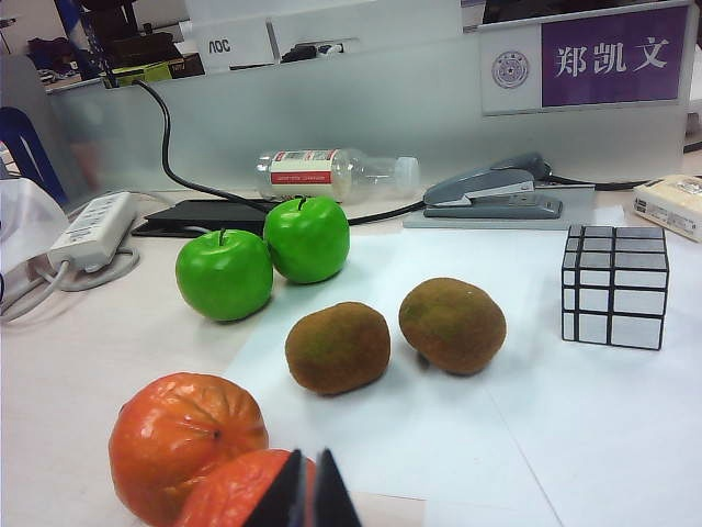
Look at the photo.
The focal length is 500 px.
Q1. Does the spot at (x=281, y=390) sit beyond the 73 cm mark from the camera?
A1. no

Q2. Find the distance between the spot at (x=512, y=411) and the camera. Tell me briefly.
A2. 29.3 cm.

Q3. How far apart, point to point, are the spot at (x=665, y=92) and the spot at (x=514, y=368)? Tell me briefly.
A3. It's about 32.7 cm.

Q4. Does the spot at (x=291, y=177) appear deeper in the image than the spot at (x=335, y=295)?
A4. yes

Q5. depth check: the spot at (x=665, y=92) beyond the spot at (x=514, y=368)?
A5. yes

Q6. How far are the spot at (x=318, y=248) and the spot at (x=335, y=295) from each other? Tell me briefly.
A6. Straight line: 4.4 cm.

Q7. How far off is the spot at (x=318, y=248) from whoever took this picture? Tell me briefly.
A7. Depth: 43.5 cm.

